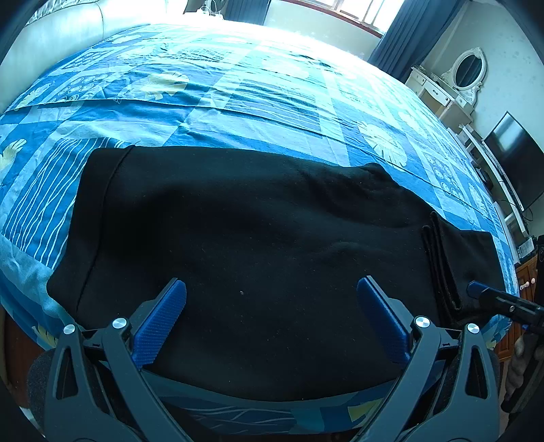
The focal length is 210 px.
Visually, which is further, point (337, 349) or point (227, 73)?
point (227, 73)

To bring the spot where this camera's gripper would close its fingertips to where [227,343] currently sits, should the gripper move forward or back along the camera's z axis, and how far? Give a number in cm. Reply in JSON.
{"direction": "back", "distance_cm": 2.5}

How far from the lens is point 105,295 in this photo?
97 millimetres

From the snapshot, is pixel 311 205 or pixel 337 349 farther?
pixel 311 205

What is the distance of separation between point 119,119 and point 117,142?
7.1 cm

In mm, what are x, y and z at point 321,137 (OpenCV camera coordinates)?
(72, -118, 277)

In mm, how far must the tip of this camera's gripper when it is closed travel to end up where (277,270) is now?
11

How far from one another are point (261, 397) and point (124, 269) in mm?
119

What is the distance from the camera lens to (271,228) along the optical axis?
5.93 inches

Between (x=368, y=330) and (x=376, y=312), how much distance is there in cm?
6.8

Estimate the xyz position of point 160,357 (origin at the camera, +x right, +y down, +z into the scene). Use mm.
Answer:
(-64, 79, 89)

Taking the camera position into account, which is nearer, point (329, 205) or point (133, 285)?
point (133, 285)

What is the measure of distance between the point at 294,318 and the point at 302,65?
0.649 m

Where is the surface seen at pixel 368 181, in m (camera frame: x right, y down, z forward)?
(0.111, -0.044, 0.218)

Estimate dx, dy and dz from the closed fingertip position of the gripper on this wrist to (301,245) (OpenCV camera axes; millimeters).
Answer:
(22, -16, 23)

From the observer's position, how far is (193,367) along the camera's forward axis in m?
0.092

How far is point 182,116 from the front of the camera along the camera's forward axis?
233mm

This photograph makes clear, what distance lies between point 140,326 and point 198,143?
0.649 feet

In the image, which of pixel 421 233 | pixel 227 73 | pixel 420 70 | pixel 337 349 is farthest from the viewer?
pixel 420 70

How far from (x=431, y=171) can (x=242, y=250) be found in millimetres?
462

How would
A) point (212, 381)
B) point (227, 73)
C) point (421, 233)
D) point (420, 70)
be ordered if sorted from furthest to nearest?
point (420, 70) > point (227, 73) > point (421, 233) > point (212, 381)

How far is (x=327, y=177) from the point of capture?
192 millimetres

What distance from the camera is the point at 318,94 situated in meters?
0.380

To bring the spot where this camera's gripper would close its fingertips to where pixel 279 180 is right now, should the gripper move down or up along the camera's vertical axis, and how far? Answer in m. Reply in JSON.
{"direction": "up", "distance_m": 0.068}

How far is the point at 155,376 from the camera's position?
0.264 feet

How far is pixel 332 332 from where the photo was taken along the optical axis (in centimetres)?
12.6

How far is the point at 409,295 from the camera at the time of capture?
0.160 m
